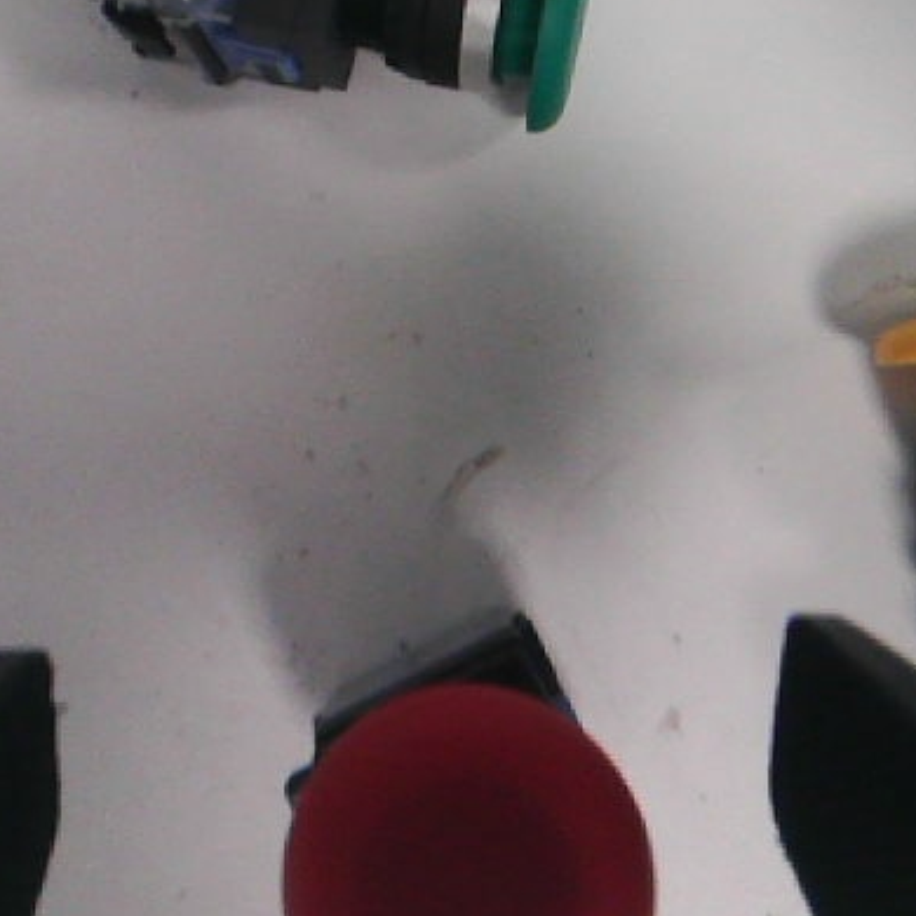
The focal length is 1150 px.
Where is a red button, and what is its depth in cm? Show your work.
Location: (468, 827)
Endpoints: (294, 822), (642, 822)
Size in the image = 642 - 294 = 348 px
True size ≈ 3.6 cm
Depth = focal length × true size / size in the image = 1150 × 3.6 / 348 = 11.9 cm
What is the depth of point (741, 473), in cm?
19.9
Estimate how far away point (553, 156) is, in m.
0.203
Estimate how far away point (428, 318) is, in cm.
20.2
